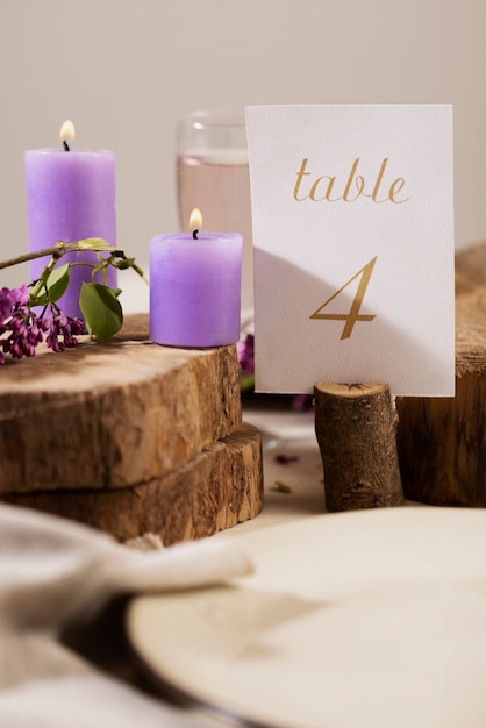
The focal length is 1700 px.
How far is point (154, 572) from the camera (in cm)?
71.8
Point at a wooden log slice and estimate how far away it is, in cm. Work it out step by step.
Location: (357, 445)
Edges: (348, 385), (367, 507)
Apparent size = √((367 − 348)² + (507 − 385)²) = 123 px
Real size ≈ 6.5 cm
Distance from the camera = focal length × real size / apparent size = 1700 × 6.5 / 123 = 89.8 cm
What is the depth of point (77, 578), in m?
0.714
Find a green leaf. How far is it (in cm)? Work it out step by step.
Location: (100, 309)
Edges: (90, 283), (109, 336)
Apparent size = √((109 − 90)² + (336 − 283)²) = 56 px
Real size ≈ 3.0 cm
Distance from the camera = focal length × real size / apparent size = 1700 × 3.0 / 56 = 91.1 cm
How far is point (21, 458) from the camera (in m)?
0.791
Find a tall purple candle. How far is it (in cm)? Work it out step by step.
Location: (71, 209)
Edges: (66, 133), (76, 314)
Apparent size = √((76 − 66)² + (314 − 133)²) = 181 px
Real size ≈ 10.0 cm
Distance from the camera = focal length × real size / apparent size = 1700 × 10.0 / 181 = 93.9 cm
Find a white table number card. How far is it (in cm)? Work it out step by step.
Location: (352, 247)
Edges: (345, 105), (359, 382)
Apparent size = √((359 − 345)² + (382 − 105)²) = 277 px
Real size ≈ 14.7 cm
Distance from the camera = focal length × real size / apparent size = 1700 × 14.7 / 277 = 90.2 cm
